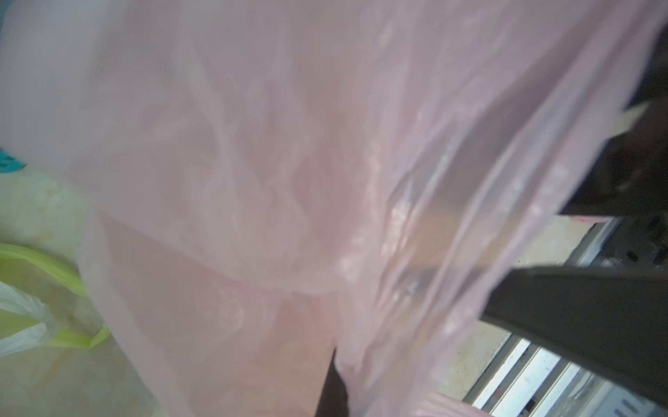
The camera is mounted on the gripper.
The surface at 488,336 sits 225 mm from the camera.
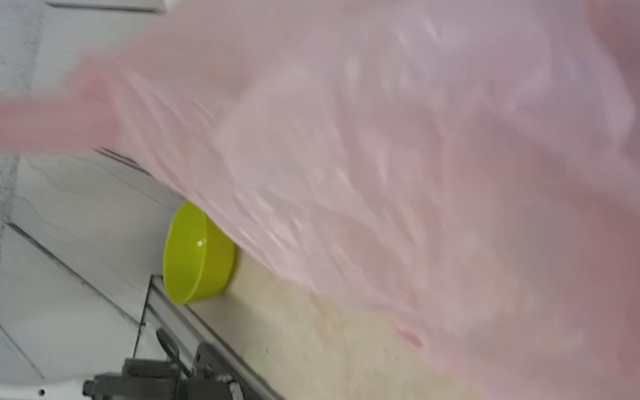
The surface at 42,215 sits 675 mm from the camera.
